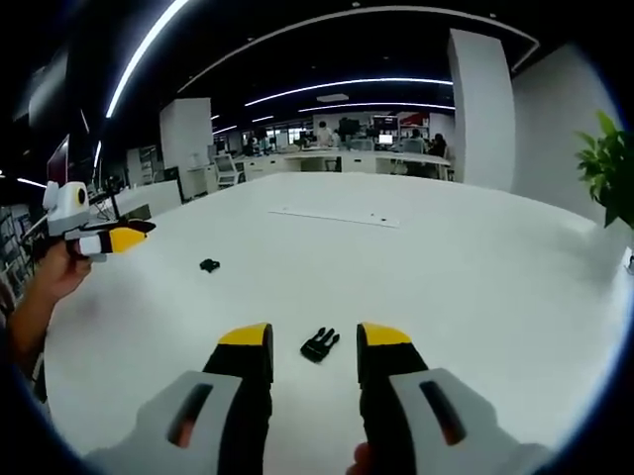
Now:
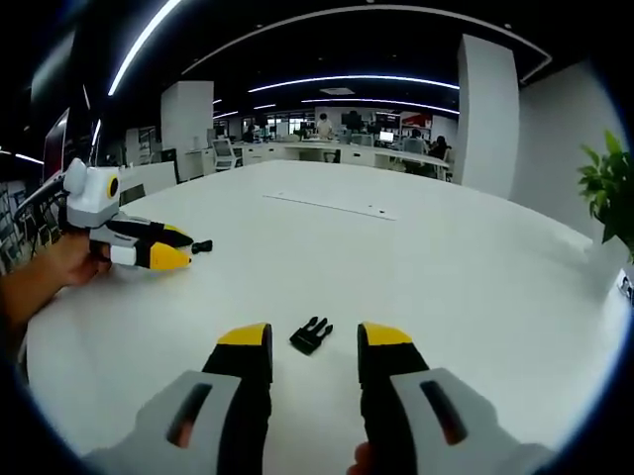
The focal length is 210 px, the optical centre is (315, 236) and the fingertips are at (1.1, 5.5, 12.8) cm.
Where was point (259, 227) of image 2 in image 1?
[263, 243]
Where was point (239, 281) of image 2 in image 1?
[246, 296]
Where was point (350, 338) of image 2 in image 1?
[355, 346]
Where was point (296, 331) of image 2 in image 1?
[306, 341]
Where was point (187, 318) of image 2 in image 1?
[198, 332]
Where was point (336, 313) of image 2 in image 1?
[340, 321]
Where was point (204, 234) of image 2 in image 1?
[210, 253]
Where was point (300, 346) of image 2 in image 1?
[310, 356]
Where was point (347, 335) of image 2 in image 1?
[351, 343]
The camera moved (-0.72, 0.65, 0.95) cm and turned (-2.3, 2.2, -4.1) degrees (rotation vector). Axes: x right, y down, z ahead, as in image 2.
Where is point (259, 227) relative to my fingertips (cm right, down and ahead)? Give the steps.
Match in image 1: (263, 243)
Lens distortion: small
Without the rotation = (263, 243) rotated by (2.3, -2.2, 4.1) degrees = (254, 231)
Parallax in x = 254 - 259 = -5 px, too small to triangulate
Depth by eye: about 32.2 cm
Right of the camera: about -8.9 cm
Down from the camera: about -1.5 cm
Offset = (right, down, depth) - fingertips = (-8.9, -1.5, 32.2) - (1.1, 5.5, 12.8) = (-10.0, -7.0, 19.4) cm
Is that point where the fingertips would close? no
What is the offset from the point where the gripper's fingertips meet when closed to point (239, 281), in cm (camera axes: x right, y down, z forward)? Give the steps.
Match in image 1: (246, 296)
Lens distortion: small
Without the rotation = (246, 296) rotated by (2.3, -2.2, 4.1) degrees = (234, 282)
Parallax in x = 234 - 239 = -5 px, too small to triangulate
Depth by eye: about 20.2 cm
Right of the camera: about -7.9 cm
Down from the camera: about 4.6 cm
Offset = (right, down, depth) - fingertips = (-7.9, 4.6, 20.2) - (1.1, 5.5, 12.8) = (-9.0, -0.9, 7.4) cm
Is that point where the fingertips would close? no
